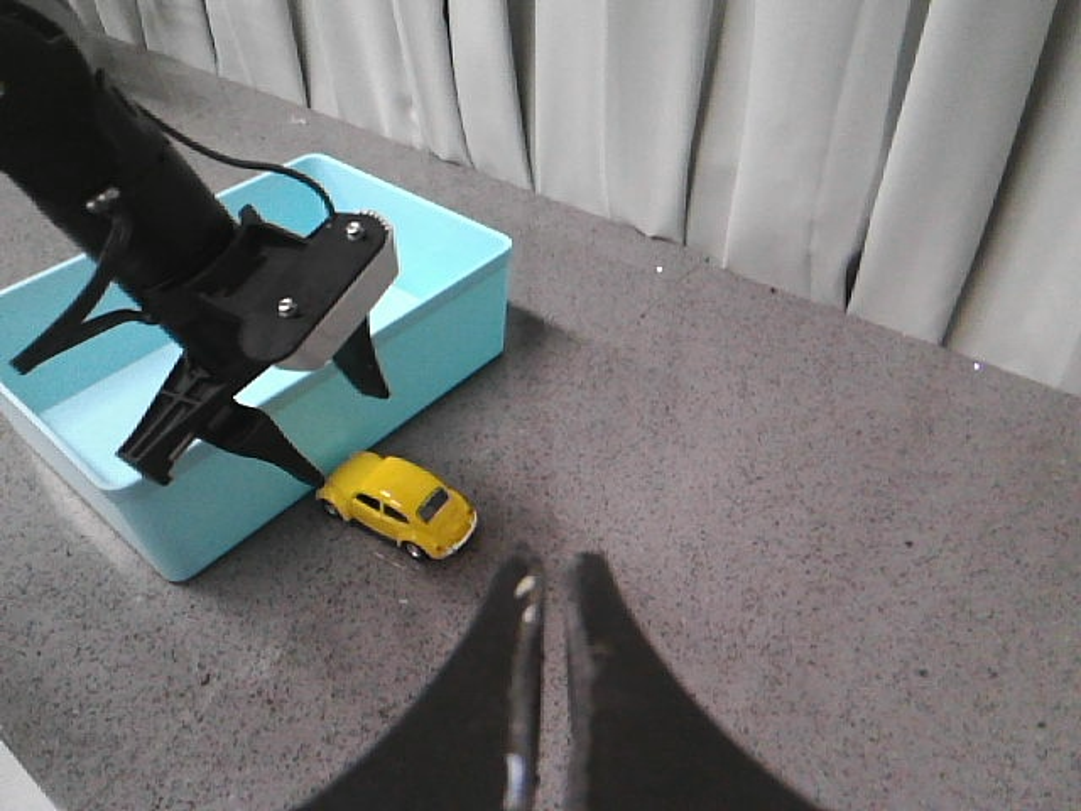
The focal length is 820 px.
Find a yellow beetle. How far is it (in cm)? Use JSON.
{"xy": [389, 494], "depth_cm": 50.8}
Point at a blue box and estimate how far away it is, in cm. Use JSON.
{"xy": [76, 406], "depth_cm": 62.8}
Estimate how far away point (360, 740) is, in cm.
43.5
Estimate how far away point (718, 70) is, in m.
0.667
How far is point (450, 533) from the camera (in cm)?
51.1
